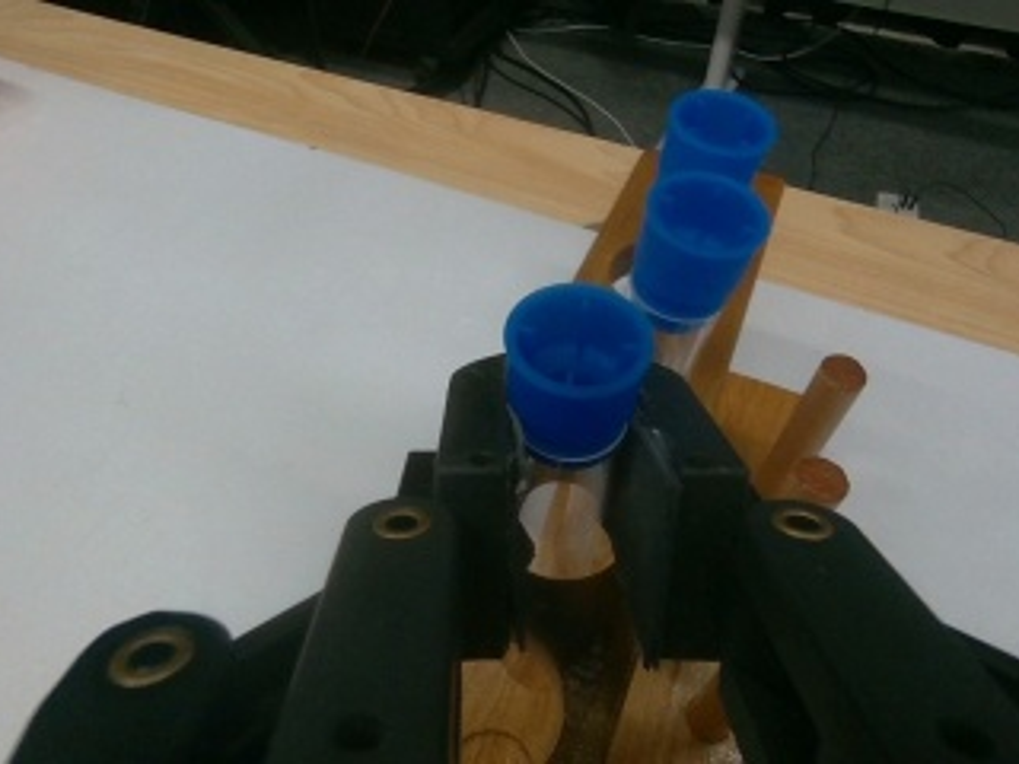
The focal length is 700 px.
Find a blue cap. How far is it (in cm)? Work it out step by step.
Pixel: (574, 332)
Opposite edges: (577, 284), (577, 463)
Size in the image = 463 - 284 = 179 px
True size ≈ 2.2 cm
Distance from the camera = focal length × true size / size in the image = 700 × 2.2 / 179 = 8.6 cm
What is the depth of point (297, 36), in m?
1.426
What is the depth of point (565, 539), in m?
0.097
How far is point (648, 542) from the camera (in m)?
0.083
